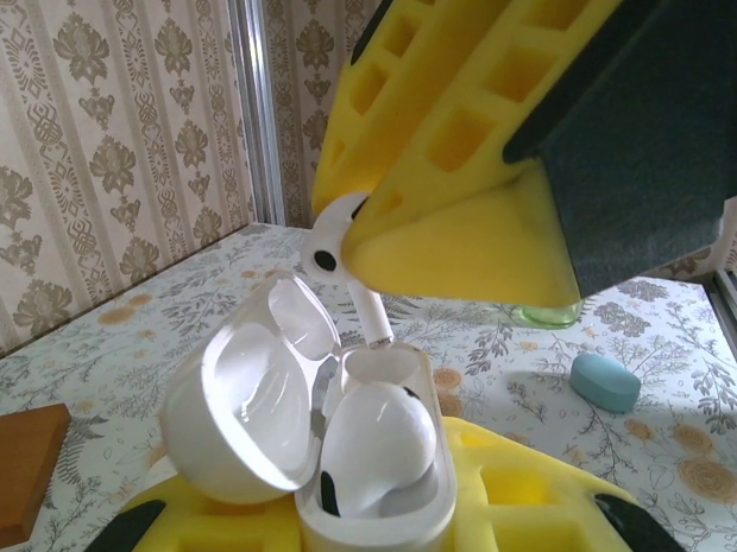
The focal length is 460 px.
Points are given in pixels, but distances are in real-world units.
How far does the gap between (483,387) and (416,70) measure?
0.384 metres

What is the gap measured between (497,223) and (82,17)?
65.0cm

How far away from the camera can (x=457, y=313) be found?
0.547 meters

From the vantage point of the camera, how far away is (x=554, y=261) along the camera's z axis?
6.8cm

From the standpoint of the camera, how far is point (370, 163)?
0.308 feet

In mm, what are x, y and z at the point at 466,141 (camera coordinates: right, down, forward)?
(15, -21, 71)

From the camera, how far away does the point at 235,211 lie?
82.9cm

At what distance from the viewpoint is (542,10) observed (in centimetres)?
6.6

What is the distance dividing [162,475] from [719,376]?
49.0cm

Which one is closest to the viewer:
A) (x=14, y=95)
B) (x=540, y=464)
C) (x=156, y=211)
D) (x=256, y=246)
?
(x=540, y=464)

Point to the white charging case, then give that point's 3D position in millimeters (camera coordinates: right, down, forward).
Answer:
(384, 519), at (2, 29, 55)

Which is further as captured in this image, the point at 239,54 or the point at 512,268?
the point at 239,54

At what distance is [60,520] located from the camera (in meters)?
0.316

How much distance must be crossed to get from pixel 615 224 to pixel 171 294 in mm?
618

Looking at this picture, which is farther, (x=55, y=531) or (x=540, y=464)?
(x=55, y=531)

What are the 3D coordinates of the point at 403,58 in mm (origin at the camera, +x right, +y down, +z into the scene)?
(7, -42, 89)

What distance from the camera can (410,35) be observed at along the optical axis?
0.313 feet

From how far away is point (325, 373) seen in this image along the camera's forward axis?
8.2 centimetres
